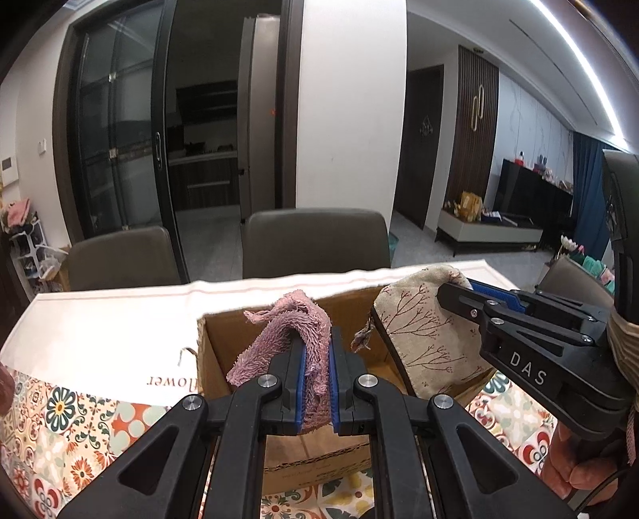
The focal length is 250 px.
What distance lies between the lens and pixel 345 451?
0.384 ft

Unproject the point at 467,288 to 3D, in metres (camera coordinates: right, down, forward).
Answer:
(0.098, 0.011, 0.138)

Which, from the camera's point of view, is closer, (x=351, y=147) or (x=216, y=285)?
(x=216, y=285)

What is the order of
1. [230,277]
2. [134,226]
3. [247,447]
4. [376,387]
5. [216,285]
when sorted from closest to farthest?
[247,447] < [376,387] < [216,285] < [134,226] < [230,277]

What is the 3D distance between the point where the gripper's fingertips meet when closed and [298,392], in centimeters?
5.8

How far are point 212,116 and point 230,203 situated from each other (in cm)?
125.1

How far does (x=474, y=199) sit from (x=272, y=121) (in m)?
2.030

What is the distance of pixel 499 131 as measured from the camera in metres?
1.915

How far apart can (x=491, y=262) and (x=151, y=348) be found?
9.399 feet

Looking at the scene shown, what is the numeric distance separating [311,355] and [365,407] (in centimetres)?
3.7

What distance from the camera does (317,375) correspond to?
0.314ft

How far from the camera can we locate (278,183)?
4.254 feet

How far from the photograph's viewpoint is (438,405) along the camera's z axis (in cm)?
6.0

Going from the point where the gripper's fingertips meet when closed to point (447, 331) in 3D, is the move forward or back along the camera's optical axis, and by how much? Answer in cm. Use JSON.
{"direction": "forward", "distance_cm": 2.5}

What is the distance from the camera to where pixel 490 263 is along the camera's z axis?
216.3cm

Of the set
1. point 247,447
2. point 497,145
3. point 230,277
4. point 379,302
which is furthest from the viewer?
point 497,145

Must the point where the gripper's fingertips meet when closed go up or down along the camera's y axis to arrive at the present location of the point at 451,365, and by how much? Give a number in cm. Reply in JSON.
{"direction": "down", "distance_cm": 3.4}

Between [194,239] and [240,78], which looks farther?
[194,239]

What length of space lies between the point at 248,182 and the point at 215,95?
2.157 m

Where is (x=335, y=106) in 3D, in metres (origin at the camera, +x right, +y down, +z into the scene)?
(0.094, -0.837, 1.040)

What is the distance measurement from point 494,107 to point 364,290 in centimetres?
304.7

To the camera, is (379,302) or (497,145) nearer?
(379,302)

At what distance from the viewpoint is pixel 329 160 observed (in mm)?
1197

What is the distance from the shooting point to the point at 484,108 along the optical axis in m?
1.735

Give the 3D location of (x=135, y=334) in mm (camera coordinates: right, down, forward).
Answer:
(-336, 117, 356)

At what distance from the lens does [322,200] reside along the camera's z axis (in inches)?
51.77

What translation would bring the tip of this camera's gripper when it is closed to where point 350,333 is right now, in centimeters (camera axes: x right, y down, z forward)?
(3.9, 3.7, 14.7)
